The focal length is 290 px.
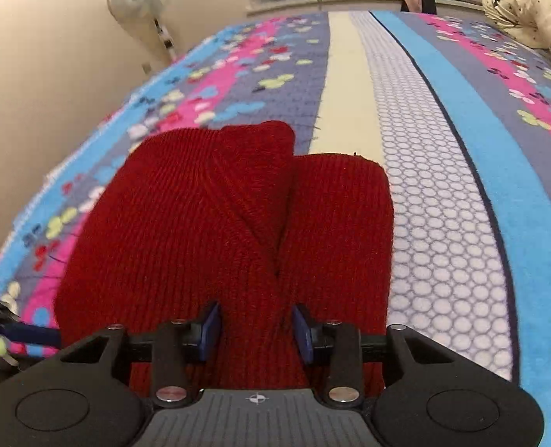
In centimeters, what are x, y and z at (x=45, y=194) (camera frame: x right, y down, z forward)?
(-48.2, -7.1, 47.6)

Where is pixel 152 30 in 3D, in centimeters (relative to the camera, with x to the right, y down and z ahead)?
(-86.1, -142.5, 165.6)

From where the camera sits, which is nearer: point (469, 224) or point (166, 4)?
point (469, 224)

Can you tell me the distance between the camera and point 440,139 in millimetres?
333

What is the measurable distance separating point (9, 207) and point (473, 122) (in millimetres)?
1670

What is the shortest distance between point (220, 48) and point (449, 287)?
3.617 ft

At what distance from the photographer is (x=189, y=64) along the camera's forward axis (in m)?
0.87

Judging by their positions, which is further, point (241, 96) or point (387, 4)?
point (387, 4)

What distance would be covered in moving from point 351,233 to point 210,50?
108.4 cm

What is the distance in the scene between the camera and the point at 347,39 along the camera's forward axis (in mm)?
747

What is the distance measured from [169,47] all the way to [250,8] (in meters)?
0.65

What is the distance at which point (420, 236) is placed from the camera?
0.785 ft

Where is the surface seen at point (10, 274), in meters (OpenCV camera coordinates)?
(-0.442, 0.079, 0.333)

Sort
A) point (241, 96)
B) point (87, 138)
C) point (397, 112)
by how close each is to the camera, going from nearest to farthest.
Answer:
point (397, 112) → point (241, 96) → point (87, 138)

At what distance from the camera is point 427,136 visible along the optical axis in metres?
0.34

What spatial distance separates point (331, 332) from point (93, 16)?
7.036ft

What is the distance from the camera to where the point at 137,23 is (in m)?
1.54

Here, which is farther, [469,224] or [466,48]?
[466,48]

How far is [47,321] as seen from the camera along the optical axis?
0.26m

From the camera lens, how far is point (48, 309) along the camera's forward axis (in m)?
0.27

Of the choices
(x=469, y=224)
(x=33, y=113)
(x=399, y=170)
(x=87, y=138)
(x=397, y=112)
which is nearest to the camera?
(x=469, y=224)

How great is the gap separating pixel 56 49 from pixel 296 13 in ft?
5.02

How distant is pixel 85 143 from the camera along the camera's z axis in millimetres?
598
